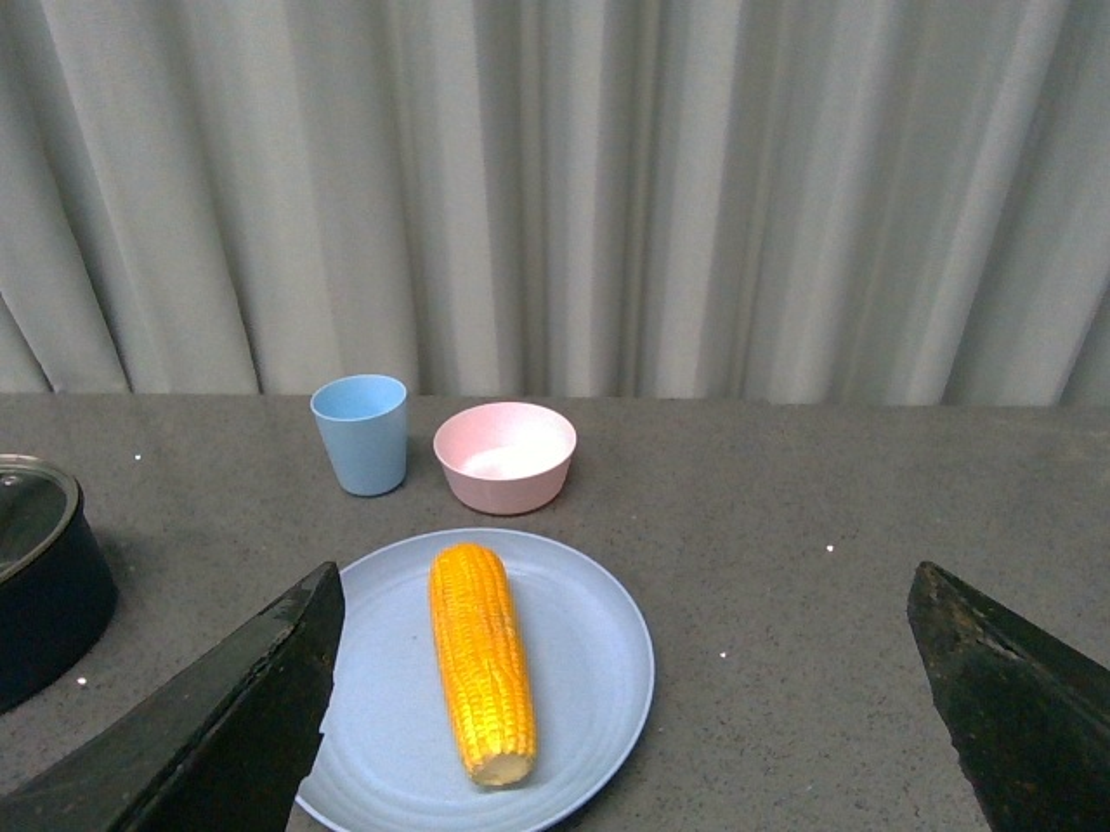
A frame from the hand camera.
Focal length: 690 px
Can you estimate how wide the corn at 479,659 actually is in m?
0.047 meters
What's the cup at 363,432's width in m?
0.069 meters
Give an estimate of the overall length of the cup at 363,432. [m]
0.106 meters
